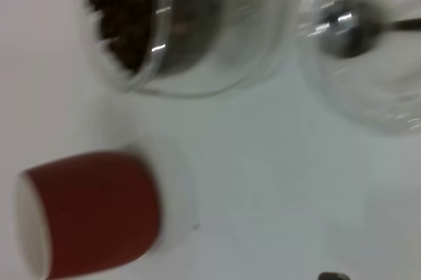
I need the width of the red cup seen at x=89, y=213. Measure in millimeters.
roughly 114 mm
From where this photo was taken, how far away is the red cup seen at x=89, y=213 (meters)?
Looks like 0.346 m.
